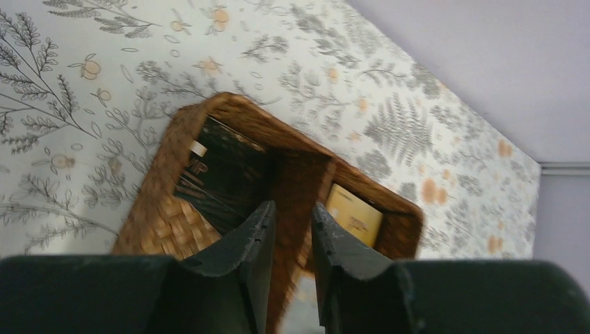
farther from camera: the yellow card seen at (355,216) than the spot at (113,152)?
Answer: Yes
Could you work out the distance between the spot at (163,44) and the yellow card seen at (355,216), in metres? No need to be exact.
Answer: 0.25 metres
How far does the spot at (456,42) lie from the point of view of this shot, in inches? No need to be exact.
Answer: 16 inches
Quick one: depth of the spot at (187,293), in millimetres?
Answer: 41 millimetres
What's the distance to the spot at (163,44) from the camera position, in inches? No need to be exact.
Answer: 9 inches
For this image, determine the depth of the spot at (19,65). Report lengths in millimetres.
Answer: 189 millimetres
